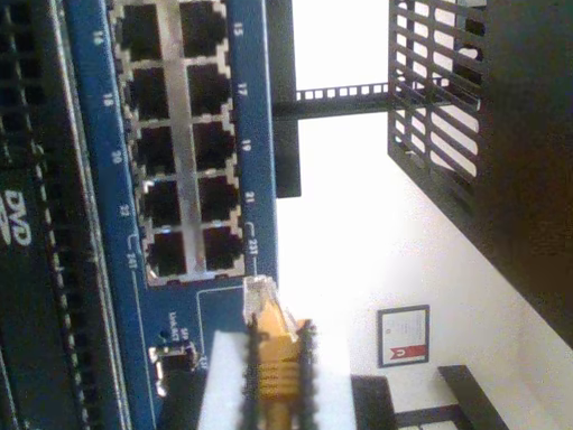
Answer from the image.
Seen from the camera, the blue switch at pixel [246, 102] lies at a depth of 166 millimetres.
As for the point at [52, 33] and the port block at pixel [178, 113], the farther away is the port block at pixel [178, 113].
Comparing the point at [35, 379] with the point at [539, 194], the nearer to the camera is the point at [35, 379].
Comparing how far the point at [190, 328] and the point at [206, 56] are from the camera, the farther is the point at [190, 328].
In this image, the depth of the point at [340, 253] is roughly 3548 millimetres.
